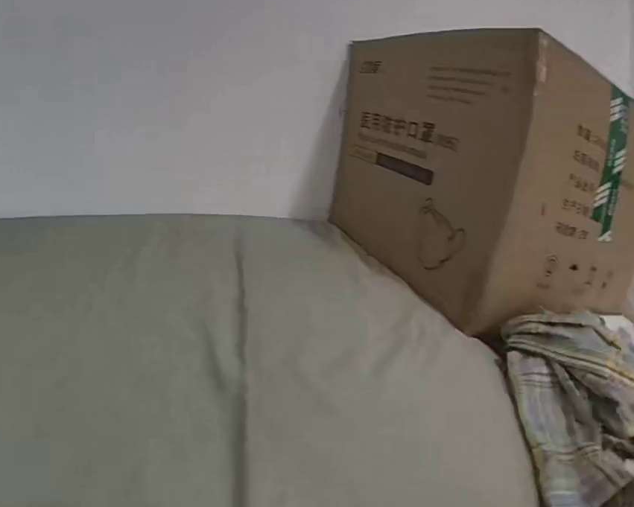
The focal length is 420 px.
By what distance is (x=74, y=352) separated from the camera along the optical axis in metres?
0.401

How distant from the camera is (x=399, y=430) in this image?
0.414 meters

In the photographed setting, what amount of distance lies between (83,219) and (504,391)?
0.891 meters

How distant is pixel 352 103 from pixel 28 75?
0.780 meters

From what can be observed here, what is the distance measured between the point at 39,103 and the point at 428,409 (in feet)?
3.180

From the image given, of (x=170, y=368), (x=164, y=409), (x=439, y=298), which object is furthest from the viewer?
(x=439, y=298)

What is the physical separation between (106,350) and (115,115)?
67.4 cm

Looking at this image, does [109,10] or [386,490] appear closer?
[386,490]

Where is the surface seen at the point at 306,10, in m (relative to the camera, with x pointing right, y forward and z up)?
(0.019, 0.990, 0.612)

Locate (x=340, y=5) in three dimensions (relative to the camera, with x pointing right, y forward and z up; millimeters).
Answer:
(106, 1019, 641)

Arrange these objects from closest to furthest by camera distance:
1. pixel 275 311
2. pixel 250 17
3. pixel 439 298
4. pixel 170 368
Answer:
pixel 170 368
pixel 275 311
pixel 439 298
pixel 250 17

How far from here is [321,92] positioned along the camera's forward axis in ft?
3.538

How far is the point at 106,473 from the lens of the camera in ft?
0.875

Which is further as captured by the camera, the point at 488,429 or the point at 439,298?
the point at 439,298

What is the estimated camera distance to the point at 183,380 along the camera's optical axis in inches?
15.94

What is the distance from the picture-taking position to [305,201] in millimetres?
1154

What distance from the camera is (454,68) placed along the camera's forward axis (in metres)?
0.733

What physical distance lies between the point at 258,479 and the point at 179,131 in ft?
2.810

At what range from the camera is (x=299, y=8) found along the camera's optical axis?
98.3 centimetres

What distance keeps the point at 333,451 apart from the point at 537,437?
26.9 cm

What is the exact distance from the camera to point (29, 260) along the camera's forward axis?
61.3 cm

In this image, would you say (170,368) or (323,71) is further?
(323,71)

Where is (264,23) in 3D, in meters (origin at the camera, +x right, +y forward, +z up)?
(-0.084, 0.963, 0.565)
